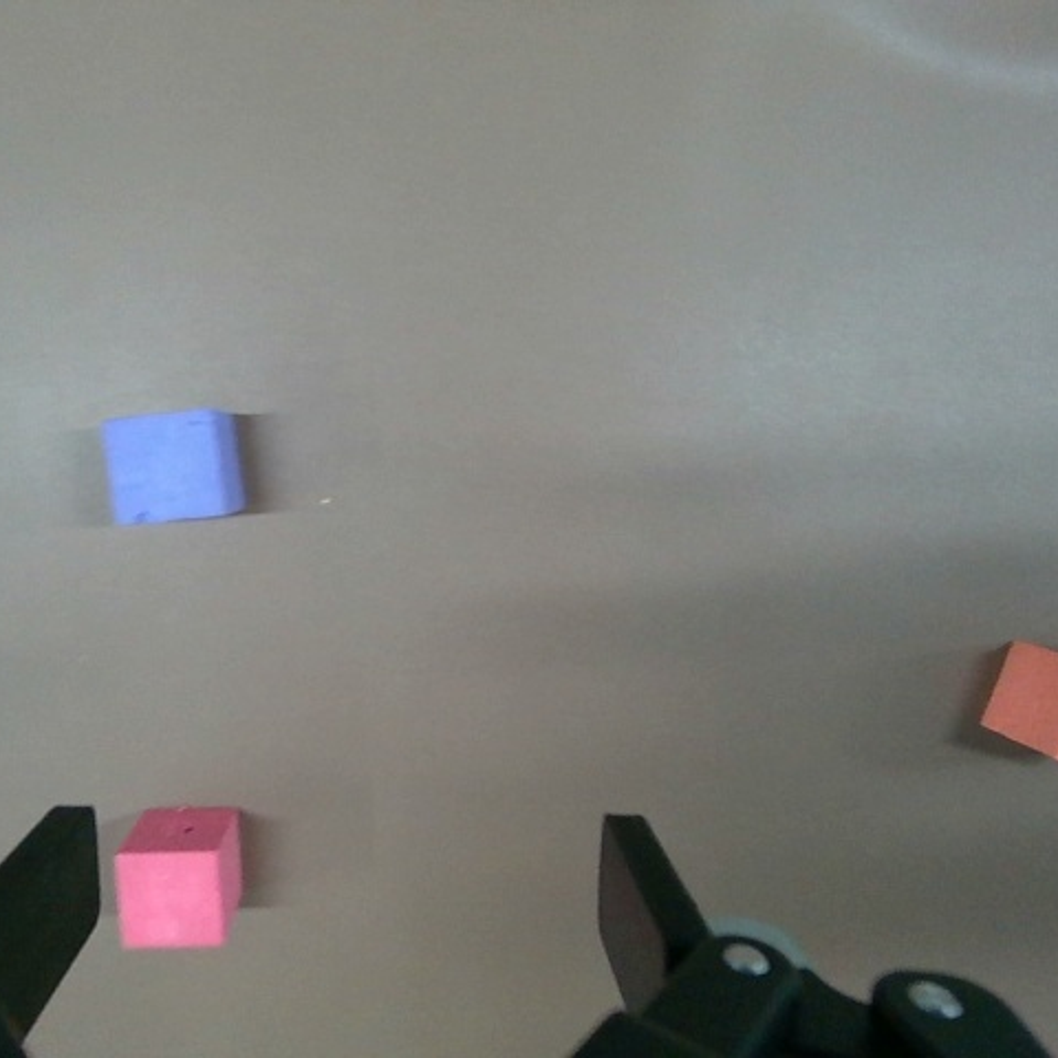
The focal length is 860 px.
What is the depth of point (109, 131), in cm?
50.3
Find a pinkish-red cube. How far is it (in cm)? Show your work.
Pixel: (177, 873)
Edges: (178, 810), (178, 948)
Apparent size = 948 - 810 = 138 px
True size ≈ 8.1 cm
Distance from the camera = focal length * true size / apparent size = 860 * 8.1 / 138 = 50.5 cm
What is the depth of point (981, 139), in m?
0.508
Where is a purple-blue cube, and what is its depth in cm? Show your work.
Pixel: (168, 468)
Edges: (168, 412), (179, 521)
Apparent size = sqrt((179 - 168)^2 + (521 - 412)^2) = 110 px
True size ≈ 6.0 cm
Distance from the camera = focal length * true size / apparent size = 860 * 6.0 / 110 = 46.9 cm
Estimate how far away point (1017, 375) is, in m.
0.523
